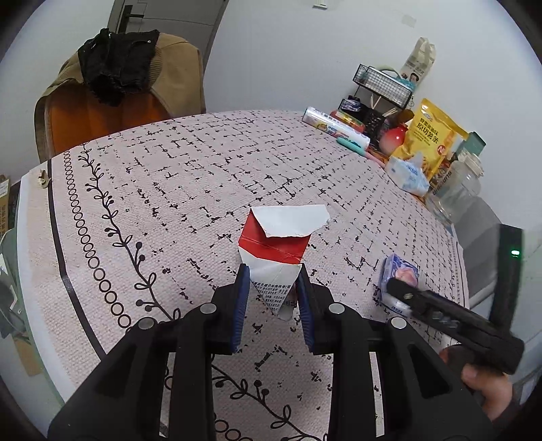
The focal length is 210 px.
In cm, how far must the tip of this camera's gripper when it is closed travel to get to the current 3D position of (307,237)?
3.2

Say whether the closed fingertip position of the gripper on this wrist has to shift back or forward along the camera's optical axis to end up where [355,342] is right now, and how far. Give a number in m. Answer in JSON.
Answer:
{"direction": "back", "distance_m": 0.073}

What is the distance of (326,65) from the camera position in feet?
2.840

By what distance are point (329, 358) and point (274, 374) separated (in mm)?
50

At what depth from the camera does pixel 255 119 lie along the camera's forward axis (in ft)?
1.407

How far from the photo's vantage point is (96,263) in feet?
0.402

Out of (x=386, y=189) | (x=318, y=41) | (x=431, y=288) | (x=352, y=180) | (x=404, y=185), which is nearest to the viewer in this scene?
(x=431, y=288)

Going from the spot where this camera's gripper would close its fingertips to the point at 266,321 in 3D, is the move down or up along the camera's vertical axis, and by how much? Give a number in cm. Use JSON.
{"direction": "down", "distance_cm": 4.6}

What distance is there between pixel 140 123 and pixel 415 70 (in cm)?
106.5

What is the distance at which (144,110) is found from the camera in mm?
452

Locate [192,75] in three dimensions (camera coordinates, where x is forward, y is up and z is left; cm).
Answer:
(45.4, 39.5, 22.0)

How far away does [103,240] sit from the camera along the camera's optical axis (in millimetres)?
138

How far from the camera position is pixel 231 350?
6.5 centimetres

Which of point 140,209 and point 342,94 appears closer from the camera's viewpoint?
point 140,209

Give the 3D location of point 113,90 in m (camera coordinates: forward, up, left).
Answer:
(0.338, 0.321, 0.397)

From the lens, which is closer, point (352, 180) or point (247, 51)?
point (352, 180)

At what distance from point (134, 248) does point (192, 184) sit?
10.2 cm

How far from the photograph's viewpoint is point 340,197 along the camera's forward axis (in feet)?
1.041

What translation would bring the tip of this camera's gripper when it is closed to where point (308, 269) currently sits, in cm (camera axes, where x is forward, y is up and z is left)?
(6.7, -1.6, -3.7)

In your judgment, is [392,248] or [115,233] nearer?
[115,233]

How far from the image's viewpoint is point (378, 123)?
696mm

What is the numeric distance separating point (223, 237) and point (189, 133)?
0.210 m

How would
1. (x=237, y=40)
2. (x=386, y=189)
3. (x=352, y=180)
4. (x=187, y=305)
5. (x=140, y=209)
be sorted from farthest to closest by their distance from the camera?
(x=237, y=40) → (x=386, y=189) → (x=352, y=180) → (x=140, y=209) → (x=187, y=305)

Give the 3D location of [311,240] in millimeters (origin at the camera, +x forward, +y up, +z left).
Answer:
(227, -25, -45)

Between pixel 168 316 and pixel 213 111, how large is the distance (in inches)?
66.94

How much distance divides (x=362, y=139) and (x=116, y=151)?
0.567 m

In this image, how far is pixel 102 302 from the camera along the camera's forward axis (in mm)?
106
